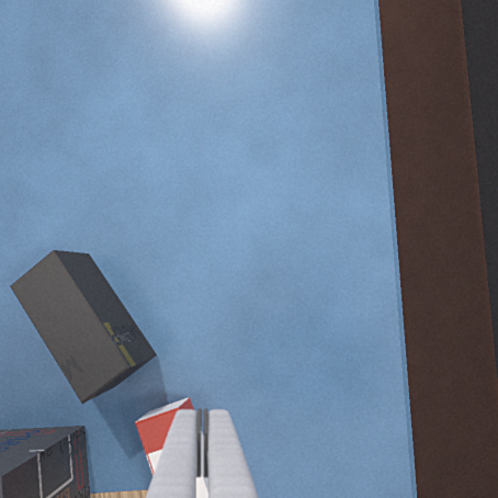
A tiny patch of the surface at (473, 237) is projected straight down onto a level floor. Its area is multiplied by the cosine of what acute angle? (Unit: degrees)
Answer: 0 degrees
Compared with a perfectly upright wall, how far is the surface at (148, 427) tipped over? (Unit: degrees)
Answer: 89 degrees
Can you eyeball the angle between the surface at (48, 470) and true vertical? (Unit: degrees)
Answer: 0 degrees
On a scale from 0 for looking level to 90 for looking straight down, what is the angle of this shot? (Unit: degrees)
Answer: 81 degrees
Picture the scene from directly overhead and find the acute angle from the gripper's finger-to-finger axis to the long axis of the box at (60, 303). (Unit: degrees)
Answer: 53 degrees
